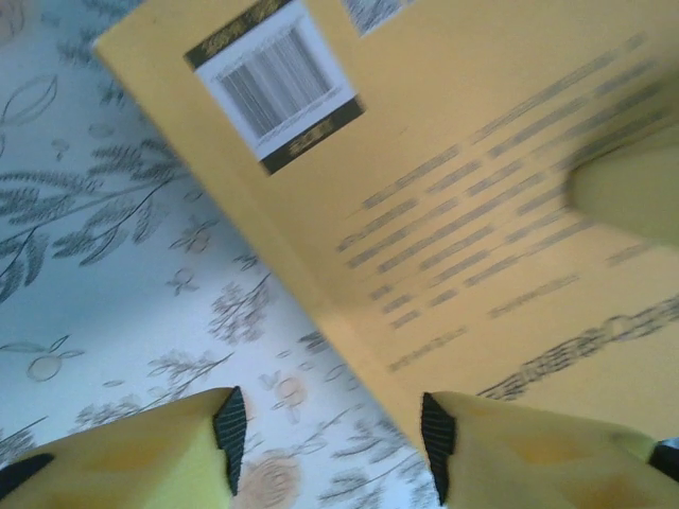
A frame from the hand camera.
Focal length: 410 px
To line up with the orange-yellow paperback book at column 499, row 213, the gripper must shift right.
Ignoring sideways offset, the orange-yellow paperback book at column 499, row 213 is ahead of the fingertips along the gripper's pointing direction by 0.051 metres.
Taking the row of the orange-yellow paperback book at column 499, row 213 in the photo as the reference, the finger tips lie below it.
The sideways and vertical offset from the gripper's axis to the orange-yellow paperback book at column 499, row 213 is 0.046 metres right and 0.028 metres up.
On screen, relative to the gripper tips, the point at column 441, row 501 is lower.
